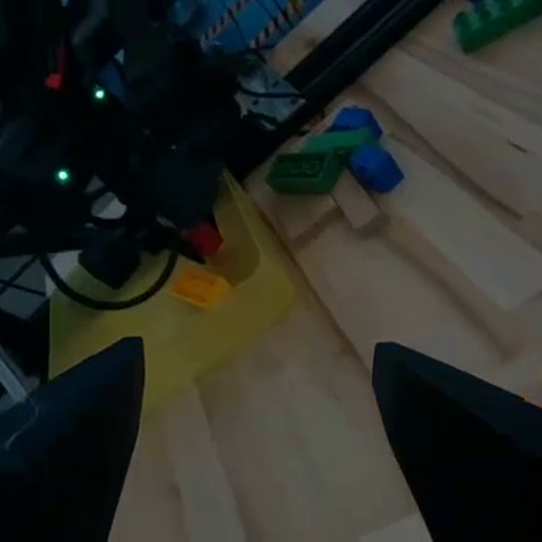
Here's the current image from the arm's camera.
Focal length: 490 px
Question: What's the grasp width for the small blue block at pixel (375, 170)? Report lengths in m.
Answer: 0.046 meters

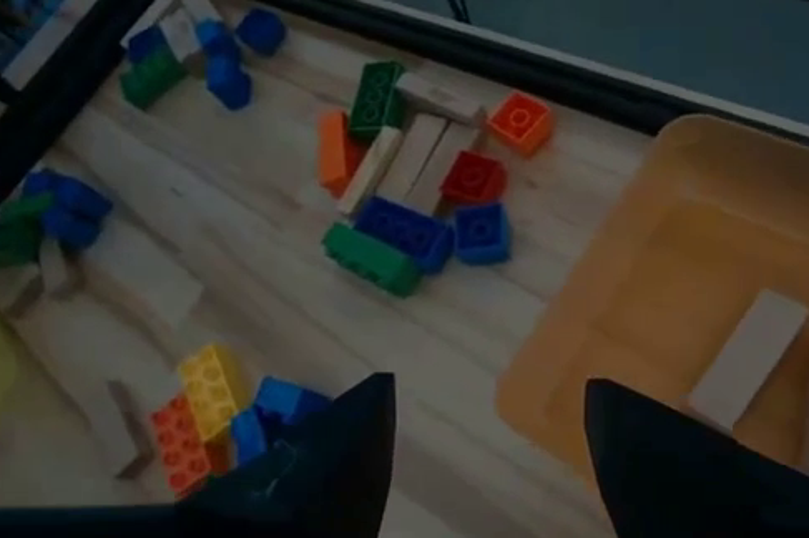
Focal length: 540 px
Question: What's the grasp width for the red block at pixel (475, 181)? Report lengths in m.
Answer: 0.039 meters

